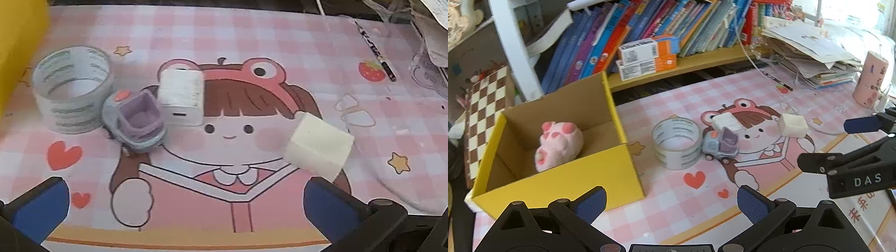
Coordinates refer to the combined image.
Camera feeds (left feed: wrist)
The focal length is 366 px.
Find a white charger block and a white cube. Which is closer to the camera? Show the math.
White charger block: at (180, 91), depth ≈ 33.9 cm
White cube: at (319, 147), depth ≈ 28.9 cm
Comparison: 28.9 < 33.9
Closer: white cube
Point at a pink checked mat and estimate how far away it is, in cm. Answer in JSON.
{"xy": [416, 111], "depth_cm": 35.7}
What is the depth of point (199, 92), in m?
0.338
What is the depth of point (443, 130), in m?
0.335
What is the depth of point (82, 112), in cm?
31.7
